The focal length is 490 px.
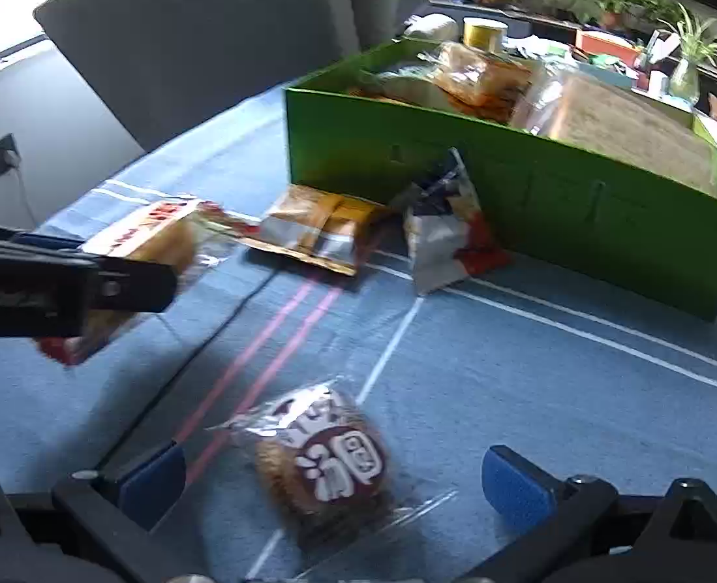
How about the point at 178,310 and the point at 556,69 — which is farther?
the point at 556,69

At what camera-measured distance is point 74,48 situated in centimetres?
66.5

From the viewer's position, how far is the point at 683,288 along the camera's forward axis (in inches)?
8.66

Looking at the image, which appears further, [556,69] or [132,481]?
[556,69]

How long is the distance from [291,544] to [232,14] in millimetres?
635

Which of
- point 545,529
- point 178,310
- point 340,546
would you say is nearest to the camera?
point 545,529

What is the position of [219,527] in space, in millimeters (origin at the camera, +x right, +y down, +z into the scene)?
(-44, 75, 137)

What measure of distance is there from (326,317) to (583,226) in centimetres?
14.0

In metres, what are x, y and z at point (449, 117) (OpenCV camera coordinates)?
(0.046, -0.088, 0.232)

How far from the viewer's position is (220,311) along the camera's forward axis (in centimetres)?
21.7

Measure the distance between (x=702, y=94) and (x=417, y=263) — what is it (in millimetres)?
2435

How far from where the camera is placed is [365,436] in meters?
0.135

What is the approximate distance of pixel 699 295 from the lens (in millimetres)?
217

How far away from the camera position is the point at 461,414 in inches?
6.90

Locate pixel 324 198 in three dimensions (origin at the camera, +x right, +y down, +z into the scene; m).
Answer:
(-0.018, -0.051, 0.261)

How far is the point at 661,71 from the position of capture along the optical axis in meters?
1.009

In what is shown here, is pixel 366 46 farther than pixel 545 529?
Yes

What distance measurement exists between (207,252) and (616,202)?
0.633 feet

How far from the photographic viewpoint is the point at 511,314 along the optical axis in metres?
0.219

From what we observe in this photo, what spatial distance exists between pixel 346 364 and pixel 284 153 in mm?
209

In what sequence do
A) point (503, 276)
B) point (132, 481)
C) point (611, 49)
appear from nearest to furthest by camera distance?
point (132, 481), point (503, 276), point (611, 49)

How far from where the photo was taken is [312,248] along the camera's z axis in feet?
0.799

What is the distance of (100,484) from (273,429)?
6.0cm
